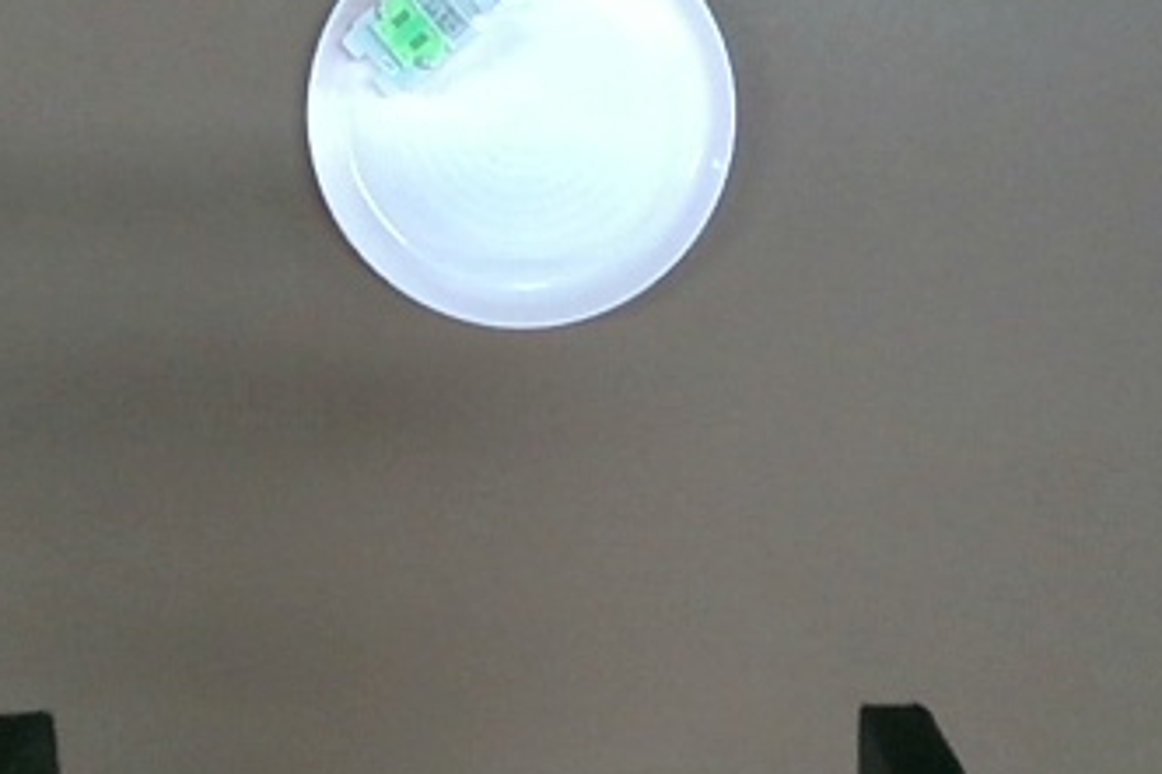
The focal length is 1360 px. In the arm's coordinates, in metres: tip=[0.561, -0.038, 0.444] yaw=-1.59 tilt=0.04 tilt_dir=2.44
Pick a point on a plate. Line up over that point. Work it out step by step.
Plate: at (523, 190)
Going straight down, the gripper lands at: (538, 231)
Offset right in the picture ≈ -0.006 m
Offset up in the picture ≈ 0.018 m
Picture right, in the arm's axes = (cos(yaw), sin(yaw)) = (cos(-1.59), sin(-1.59)) = (-0.019, -1.000)
Picture up, in the arm's axes = (-sin(yaw), cos(yaw)) = (1.000, -0.019)
Move = offset right * picture right + offset up * picture up = -0.006 * (-0.019, -1.000) + 0.018 * (1.000, -0.019) = (0.018, 0.006) m
Target = tip + move = (0.561, -0.038) + (0.018, 0.006) = (0.579, -0.032) m
Length of the move = sqrt(0.018^2 + 0.006^2) = 0.019 m
Lined up to begin with (within 0.02 m)? 0.019 < 0.02, so yes
